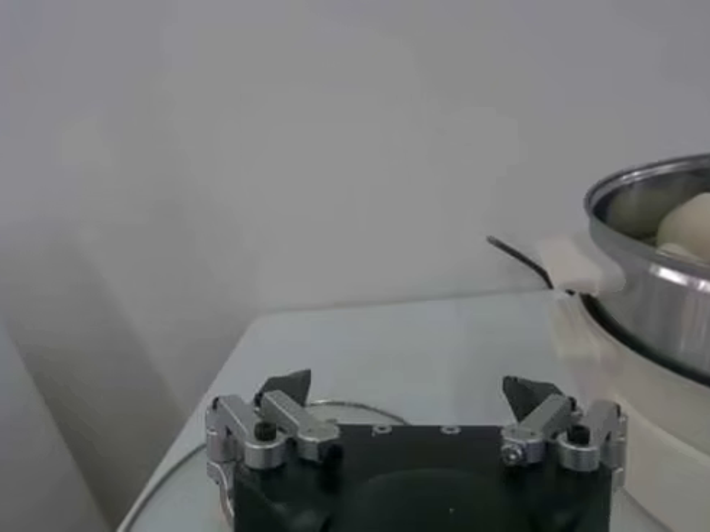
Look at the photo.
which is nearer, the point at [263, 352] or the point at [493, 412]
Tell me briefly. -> The point at [493, 412].
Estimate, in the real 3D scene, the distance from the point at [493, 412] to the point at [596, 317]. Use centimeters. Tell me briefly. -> Best guess: 19.3 centimetres.
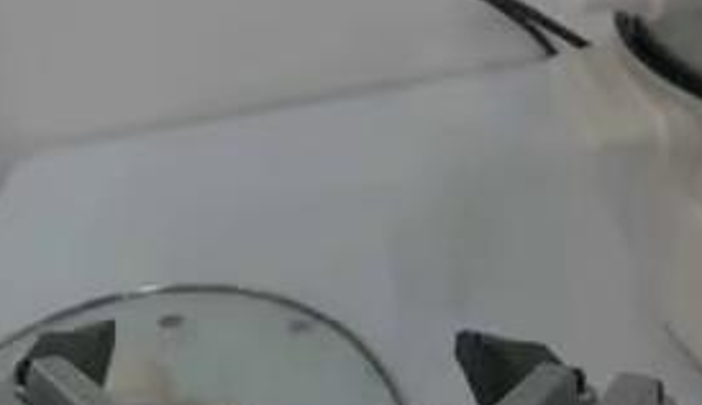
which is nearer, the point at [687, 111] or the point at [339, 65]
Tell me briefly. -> The point at [687, 111].
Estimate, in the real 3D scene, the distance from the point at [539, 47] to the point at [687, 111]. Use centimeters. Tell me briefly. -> Best guess: 39.4 centimetres.
